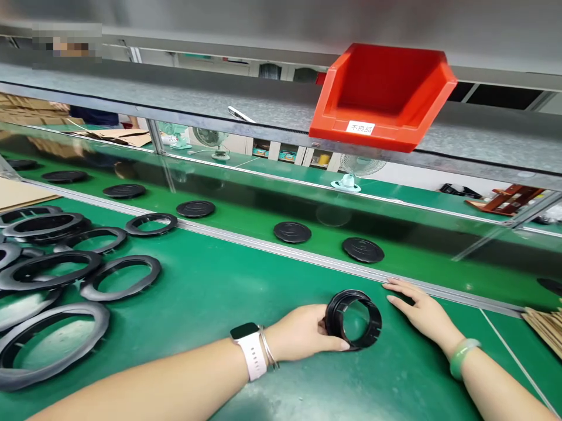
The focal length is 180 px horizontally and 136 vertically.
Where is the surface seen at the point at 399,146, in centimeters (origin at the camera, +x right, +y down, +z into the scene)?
(17.0, -12.2, 25.9)

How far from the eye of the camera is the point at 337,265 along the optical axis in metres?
0.464

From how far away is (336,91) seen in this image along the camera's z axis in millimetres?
339

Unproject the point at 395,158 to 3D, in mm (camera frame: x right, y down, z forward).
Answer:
(185, -112, 292)

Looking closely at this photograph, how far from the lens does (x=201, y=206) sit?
0.620m

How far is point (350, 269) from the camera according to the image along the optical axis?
46.3cm

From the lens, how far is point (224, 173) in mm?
1342

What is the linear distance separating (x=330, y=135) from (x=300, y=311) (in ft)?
1.229

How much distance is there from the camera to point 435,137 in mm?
339

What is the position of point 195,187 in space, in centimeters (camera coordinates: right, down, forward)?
(-63.5, -22.6, 136.9)

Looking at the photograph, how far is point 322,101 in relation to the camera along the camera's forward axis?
0.255 meters

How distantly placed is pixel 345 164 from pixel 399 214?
0.453 m

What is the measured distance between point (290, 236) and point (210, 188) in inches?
37.81

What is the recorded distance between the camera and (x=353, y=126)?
0.863 ft

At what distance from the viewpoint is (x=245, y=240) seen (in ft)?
1.658
